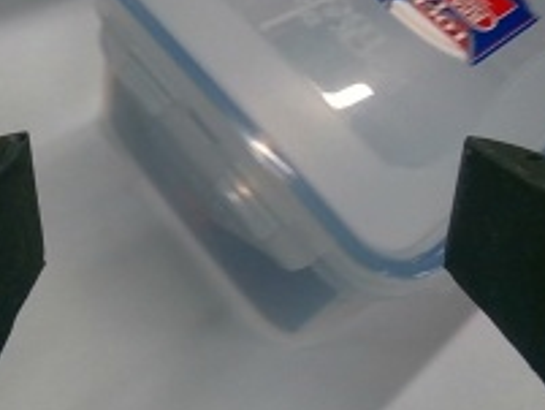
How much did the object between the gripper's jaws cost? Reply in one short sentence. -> The photo doesn't show what it cost, so I can't tell.
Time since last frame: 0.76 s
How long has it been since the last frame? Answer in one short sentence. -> It has been 0.76 s since the last frame.
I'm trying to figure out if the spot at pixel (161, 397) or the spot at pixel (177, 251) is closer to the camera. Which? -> The spot at pixel (161, 397).
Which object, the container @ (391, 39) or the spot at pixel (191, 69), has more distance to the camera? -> The container @ (391, 39).
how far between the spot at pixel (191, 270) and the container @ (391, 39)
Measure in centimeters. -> Approx. 9.2 cm.
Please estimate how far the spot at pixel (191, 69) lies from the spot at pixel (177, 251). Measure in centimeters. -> Approx. 6.9 cm.
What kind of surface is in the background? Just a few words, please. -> a plain, pale surface
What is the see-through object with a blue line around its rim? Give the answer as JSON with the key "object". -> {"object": "plastic container with a lid"}
